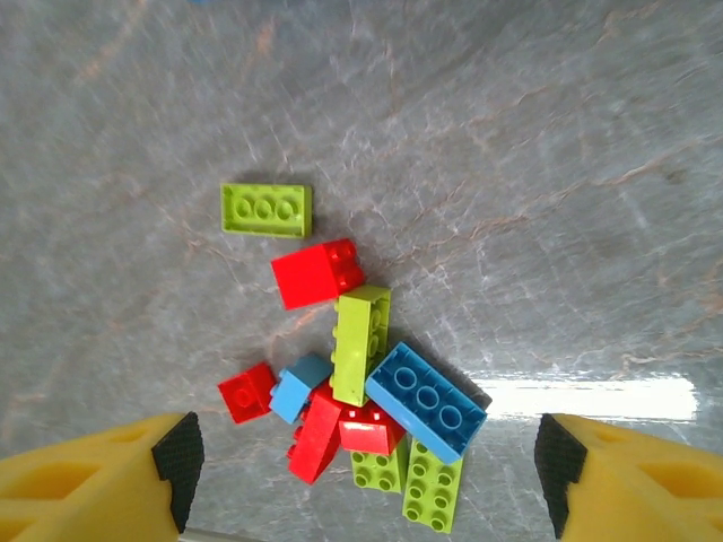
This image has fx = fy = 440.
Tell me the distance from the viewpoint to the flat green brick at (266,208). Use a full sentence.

Measured from the camera, the flat green brick at (266,208) is 284 millimetres away.

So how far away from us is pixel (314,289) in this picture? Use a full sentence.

The camera sees pixel (314,289) at a depth of 253 millimetres.

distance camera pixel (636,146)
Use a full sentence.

From where the picture was taken, pixel (636,146) is about 204 millimetres away.

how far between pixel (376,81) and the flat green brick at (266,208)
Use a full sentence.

As the crow flies, pixel (376,81) to the flat green brick at (266,208) is 103 millimetres.

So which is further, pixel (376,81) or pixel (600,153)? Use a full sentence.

For pixel (376,81) versus pixel (600,153), the deeper object is pixel (376,81).

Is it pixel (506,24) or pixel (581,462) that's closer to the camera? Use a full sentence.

Comparing how far pixel (506,24) and pixel (581,462) are from the camera, the nearer is pixel (581,462).

